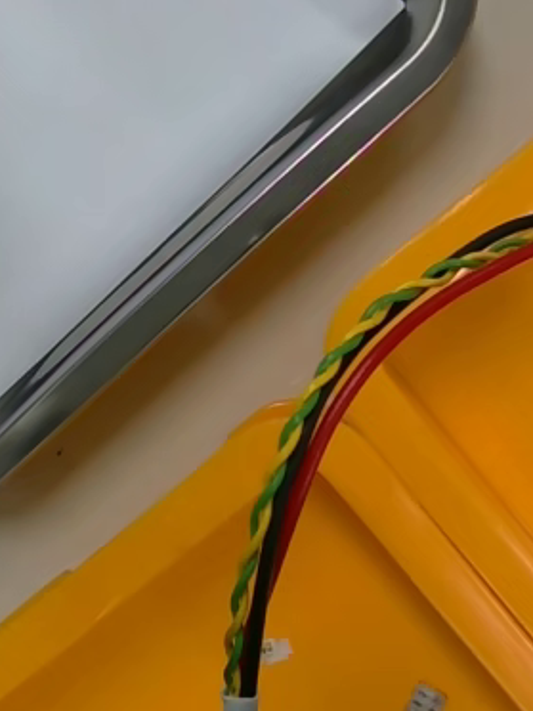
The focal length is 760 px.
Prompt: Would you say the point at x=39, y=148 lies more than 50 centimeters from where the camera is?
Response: no

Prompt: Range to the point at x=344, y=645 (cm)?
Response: The camera is 27.8 centimeters from the point at x=344, y=645.

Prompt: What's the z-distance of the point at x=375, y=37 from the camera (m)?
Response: Looks like 0.249 meters.

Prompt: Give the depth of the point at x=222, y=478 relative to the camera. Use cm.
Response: Looks like 20.6 centimeters.

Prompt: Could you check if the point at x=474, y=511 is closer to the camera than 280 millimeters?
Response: yes

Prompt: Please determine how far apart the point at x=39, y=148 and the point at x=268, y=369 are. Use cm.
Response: It's about 11.1 centimeters.

